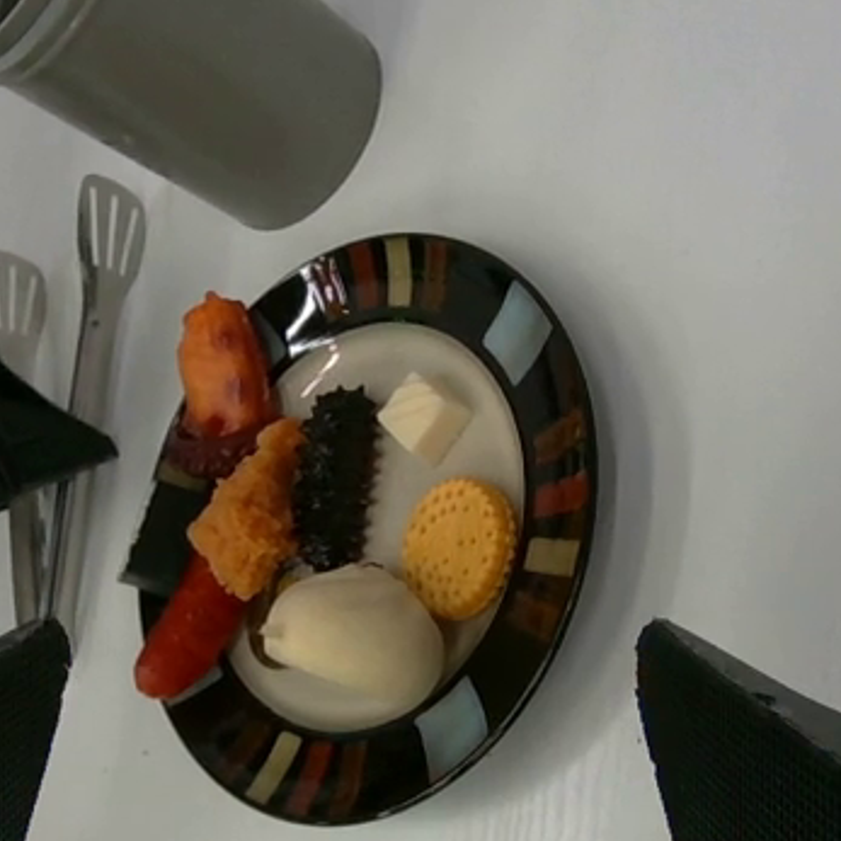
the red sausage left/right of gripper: Left.
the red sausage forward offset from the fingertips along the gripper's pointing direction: 12.5 centimetres.
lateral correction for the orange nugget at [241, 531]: Left.
